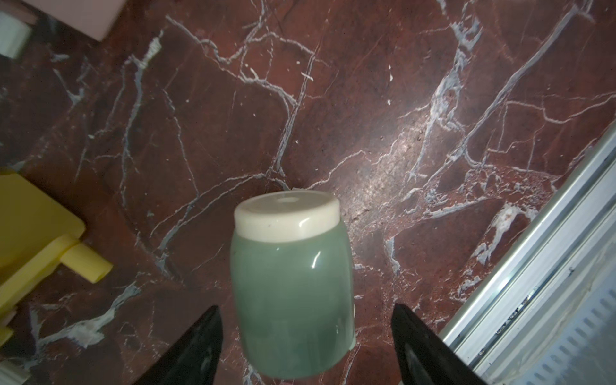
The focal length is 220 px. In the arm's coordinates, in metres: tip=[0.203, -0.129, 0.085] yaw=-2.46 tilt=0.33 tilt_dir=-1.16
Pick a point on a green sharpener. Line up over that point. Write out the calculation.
Green sharpener: at (290, 283)
Going straight down, the gripper lands at: (307, 313)
Gap right in the picture ≈ -0.008 m
Gap up in the picture ≈ 0.019 m
Picture right, in the arm's axes = (cos(yaw), sin(yaw)) = (cos(-2.46), sin(-2.46)) = (-0.777, -0.630)
Picture up, in the arm's axes = (-sin(yaw), cos(yaw)) = (0.630, -0.777)
Move = gap right × picture right + gap up × picture up = -0.008 × (-0.777, -0.630) + 0.019 × (0.630, -0.777) = (0.018, -0.010) m
Target = tip + move = (0.203, -0.129) + (0.018, -0.010) = (0.221, -0.139) m
Distance to move = √(0.018² + (-0.010)²) = 0.021 m
Lined up before the move (within 0.02 m)? 0.021 ≥ 0.02, so no
